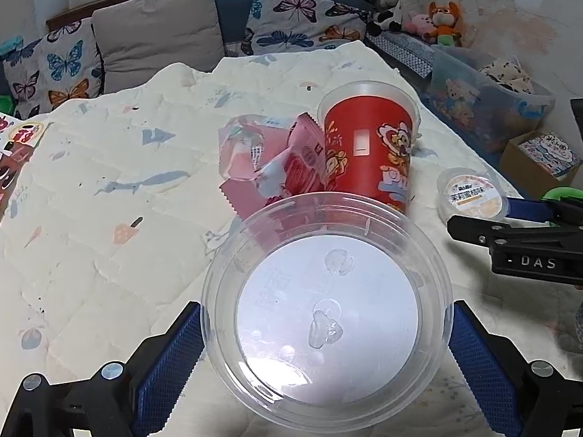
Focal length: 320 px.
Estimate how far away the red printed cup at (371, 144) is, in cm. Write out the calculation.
True size ≈ 6.7 cm
Opposite edges: (325, 137), (410, 150)
Apparent size = √((410 - 325)² + (150 - 137)²) = 86 px
Distance = focal length · true size / apparent size = 320 · 6.7 / 86 = 24.9 cm
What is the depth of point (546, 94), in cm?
86.9
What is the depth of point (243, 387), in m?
0.101
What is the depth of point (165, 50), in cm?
115.7
